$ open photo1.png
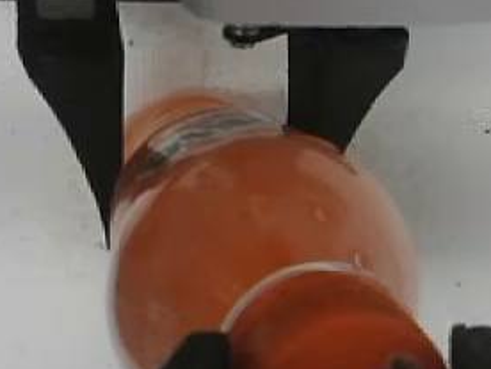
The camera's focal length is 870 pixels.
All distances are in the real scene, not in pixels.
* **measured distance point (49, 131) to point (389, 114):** 13.0 cm
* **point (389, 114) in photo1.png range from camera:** 34.9 cm
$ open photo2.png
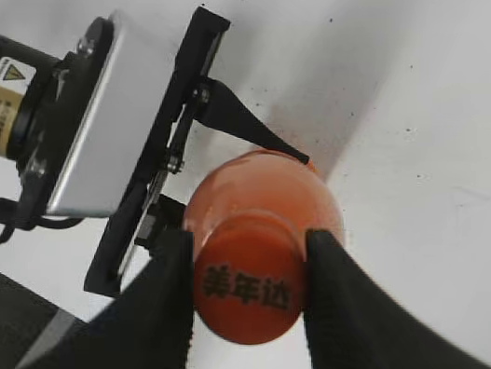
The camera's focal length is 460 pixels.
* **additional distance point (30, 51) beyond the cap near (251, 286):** 10.2 cm
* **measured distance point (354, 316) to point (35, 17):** 36.5 cm
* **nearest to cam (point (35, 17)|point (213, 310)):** Point (213, 310)
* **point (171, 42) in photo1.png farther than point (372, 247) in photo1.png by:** 18.0 cm
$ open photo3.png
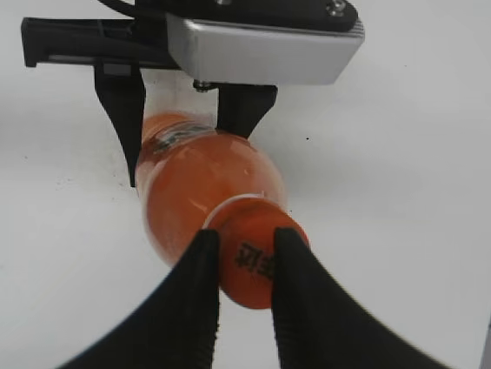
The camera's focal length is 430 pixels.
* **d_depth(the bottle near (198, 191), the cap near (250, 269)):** 3.0 cm
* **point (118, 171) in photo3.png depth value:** 33.5 cm
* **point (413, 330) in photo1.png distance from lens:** 11.2 cm
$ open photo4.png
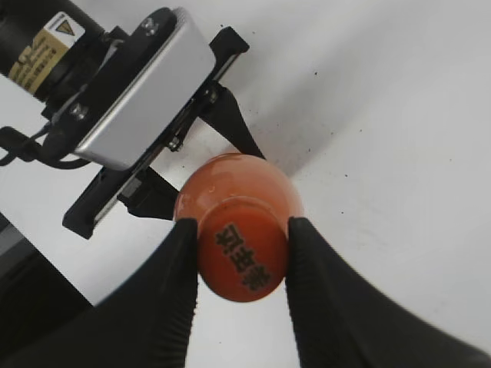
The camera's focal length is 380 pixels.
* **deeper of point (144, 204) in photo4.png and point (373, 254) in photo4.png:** Point (373, 254) in photo4.png
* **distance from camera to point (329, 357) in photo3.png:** 6.5 cm
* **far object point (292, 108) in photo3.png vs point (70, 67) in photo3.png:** Point (292, 108) in photo3.png
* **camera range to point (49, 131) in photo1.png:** 33.1 cm
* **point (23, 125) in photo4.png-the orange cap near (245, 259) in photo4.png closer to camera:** The orange cap near (245, 259) in photo4.png
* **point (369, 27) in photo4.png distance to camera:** 33.7 cm
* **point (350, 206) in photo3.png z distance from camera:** 39.8 cm
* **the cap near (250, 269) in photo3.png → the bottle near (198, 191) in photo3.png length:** 4.0 cm
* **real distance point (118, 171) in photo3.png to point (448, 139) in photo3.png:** 30.8 cm
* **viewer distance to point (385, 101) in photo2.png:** 33.0 cm
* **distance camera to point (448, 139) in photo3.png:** 41.3 cm
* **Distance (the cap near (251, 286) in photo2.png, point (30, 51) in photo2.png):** 16.9 cm
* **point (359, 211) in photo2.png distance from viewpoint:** 34.1 cm
